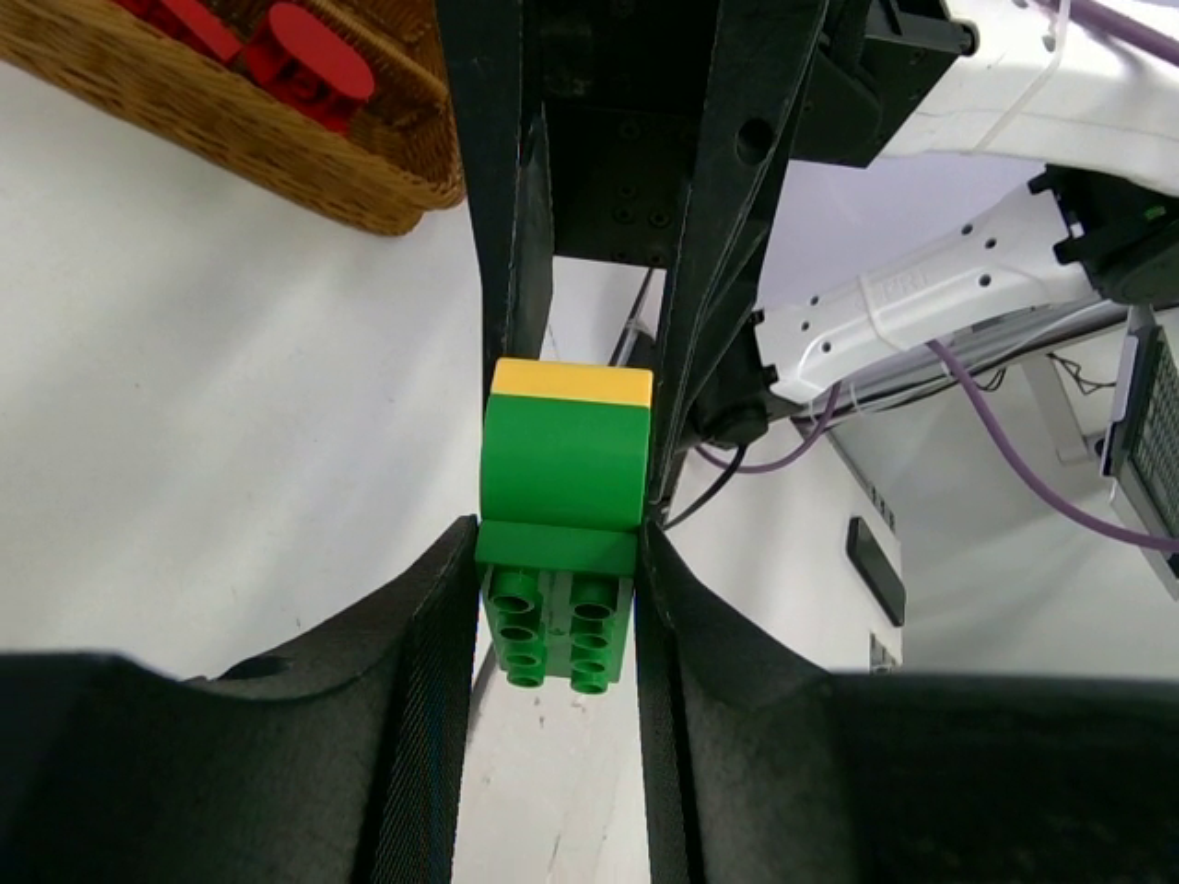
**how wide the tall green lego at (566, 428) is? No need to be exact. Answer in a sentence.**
The tall green lego at (566, 428) is approximately 3 cm in width.

